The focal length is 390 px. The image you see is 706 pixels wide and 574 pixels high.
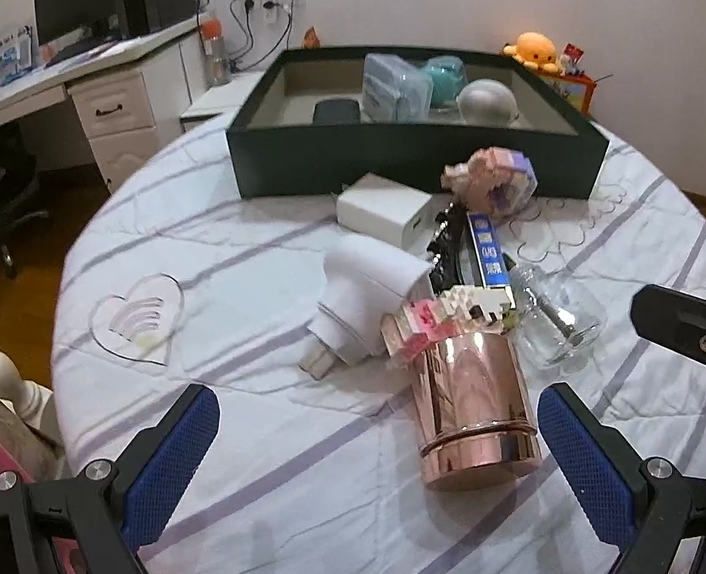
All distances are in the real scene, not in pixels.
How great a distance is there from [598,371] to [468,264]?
0.098 metres

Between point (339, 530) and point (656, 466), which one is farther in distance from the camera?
point (339, 530)

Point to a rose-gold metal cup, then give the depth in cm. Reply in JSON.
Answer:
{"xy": [471, 414], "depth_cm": 12.2}

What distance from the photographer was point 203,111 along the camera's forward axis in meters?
1.106

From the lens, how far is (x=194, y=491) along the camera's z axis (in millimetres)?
136

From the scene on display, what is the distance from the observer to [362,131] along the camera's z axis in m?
0.233

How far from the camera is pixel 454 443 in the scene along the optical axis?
0.119 metres

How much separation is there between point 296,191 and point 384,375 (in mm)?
154

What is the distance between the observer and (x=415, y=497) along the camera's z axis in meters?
0.135

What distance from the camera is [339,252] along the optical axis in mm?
175

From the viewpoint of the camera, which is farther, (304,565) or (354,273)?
(354,273)

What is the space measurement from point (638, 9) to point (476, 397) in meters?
1.732

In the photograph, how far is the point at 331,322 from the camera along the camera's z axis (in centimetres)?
16.6

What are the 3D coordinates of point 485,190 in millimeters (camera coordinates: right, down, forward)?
(85, -62, 233)

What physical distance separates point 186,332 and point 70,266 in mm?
136

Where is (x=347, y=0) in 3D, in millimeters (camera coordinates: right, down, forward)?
(-33, -1019, 1105)

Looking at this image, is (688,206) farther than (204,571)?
Yes

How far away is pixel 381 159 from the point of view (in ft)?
0.815
